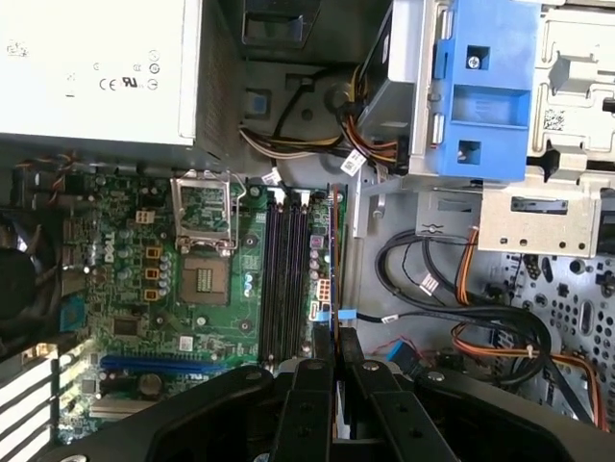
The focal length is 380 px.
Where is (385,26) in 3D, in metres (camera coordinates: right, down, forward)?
(0.041, -0.109, 0.197)

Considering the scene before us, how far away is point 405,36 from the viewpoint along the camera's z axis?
0.597 ft

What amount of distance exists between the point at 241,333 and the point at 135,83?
0.225 m

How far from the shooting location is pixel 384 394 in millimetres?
101

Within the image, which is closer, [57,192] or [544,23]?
[544,23]

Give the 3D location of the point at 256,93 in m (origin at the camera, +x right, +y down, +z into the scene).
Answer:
(-0.046, -0.124, 0.332)

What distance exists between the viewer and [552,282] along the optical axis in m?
0.282

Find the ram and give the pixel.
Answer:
(333, 261)

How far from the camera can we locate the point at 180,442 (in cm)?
8.7

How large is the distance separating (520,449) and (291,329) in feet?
0.842

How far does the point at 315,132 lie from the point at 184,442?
28.7 centimetres

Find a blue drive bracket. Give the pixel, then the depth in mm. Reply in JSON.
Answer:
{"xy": [485, 87], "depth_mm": 175}

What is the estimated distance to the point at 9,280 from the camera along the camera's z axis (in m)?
0.231

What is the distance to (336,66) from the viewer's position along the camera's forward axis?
0.325 metres

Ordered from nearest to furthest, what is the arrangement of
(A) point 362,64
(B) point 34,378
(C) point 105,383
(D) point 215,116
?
(D) point 215,116, (A) point 362,64, (B) point 34,378, (C) point 105,383

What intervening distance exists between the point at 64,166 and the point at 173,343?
0.555ft

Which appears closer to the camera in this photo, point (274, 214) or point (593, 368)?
point (593, 368)

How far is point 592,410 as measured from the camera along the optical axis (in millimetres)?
223

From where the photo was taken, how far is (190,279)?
0.331 m
